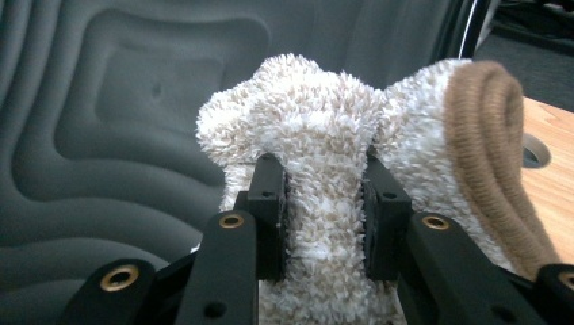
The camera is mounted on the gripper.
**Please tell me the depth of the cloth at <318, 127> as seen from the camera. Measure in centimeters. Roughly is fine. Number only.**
9

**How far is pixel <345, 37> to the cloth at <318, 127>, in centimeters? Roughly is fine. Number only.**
7

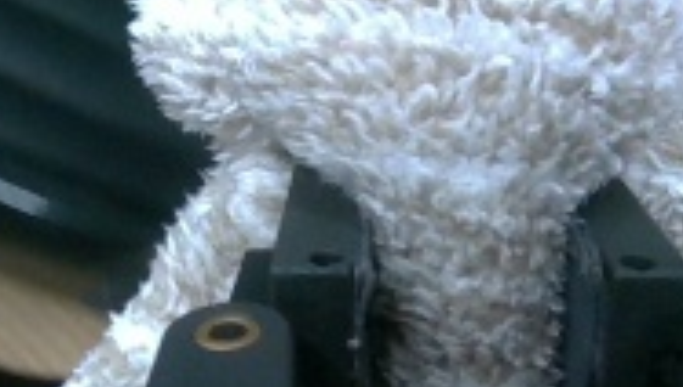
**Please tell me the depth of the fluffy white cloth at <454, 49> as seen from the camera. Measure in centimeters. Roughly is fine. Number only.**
9

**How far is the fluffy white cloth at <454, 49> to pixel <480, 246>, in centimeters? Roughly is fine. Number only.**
2

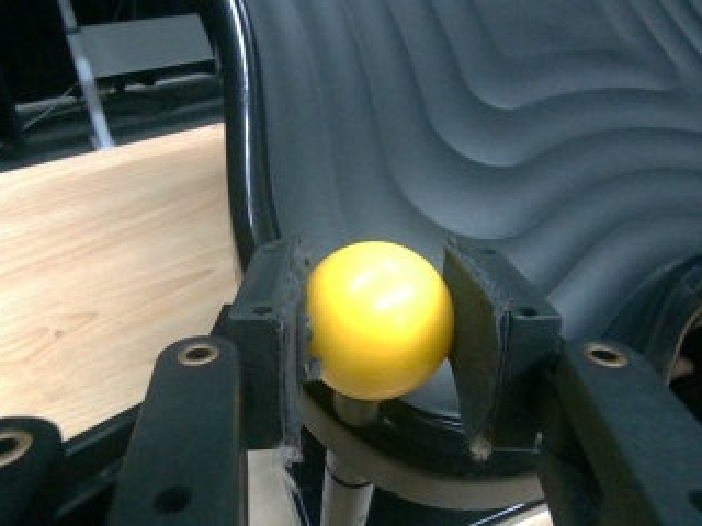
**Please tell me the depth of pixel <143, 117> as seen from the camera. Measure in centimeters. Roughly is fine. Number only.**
178

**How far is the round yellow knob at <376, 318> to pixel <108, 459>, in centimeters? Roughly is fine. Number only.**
5

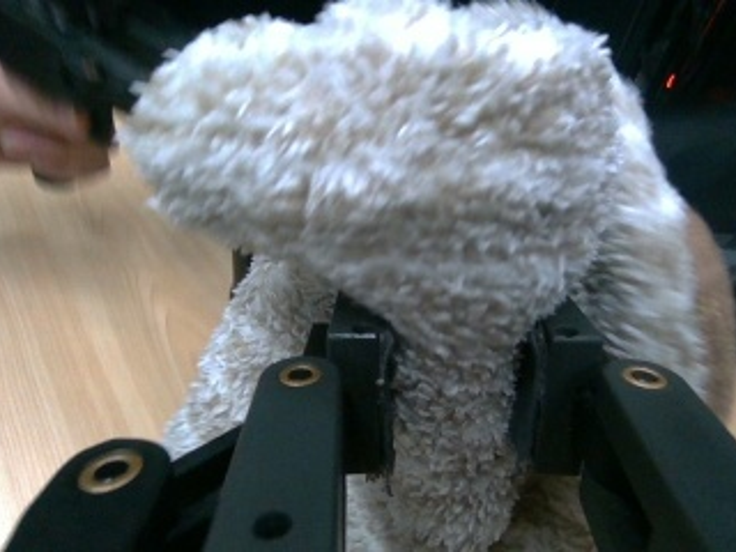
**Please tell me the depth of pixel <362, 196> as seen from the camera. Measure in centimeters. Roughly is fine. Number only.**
7

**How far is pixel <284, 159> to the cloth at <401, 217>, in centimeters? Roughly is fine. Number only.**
2

